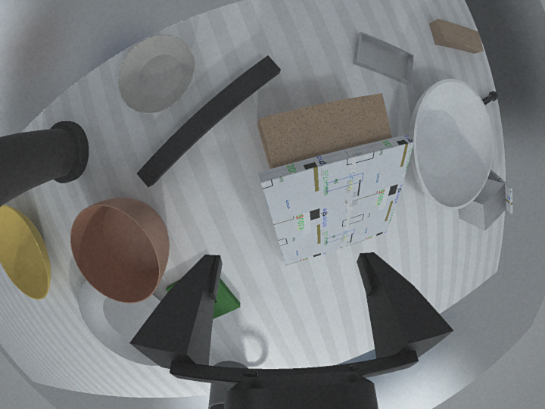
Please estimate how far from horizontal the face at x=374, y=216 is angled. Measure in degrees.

32

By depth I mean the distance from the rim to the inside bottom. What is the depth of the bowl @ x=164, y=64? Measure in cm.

1.9

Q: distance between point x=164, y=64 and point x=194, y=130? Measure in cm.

10.0

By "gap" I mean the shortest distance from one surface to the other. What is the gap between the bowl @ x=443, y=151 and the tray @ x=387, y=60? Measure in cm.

2.5

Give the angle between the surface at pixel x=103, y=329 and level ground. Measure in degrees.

24

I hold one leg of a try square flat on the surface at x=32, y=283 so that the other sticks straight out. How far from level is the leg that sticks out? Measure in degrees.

42

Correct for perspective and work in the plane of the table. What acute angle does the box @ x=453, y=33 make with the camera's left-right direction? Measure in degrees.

10

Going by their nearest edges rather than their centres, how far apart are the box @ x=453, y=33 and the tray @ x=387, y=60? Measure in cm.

7.1

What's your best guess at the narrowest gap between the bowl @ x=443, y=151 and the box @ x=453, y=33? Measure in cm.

7.5

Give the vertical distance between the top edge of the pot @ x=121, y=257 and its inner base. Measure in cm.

6.6

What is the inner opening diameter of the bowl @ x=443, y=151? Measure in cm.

17.9

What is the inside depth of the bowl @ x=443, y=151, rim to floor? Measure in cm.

4.4

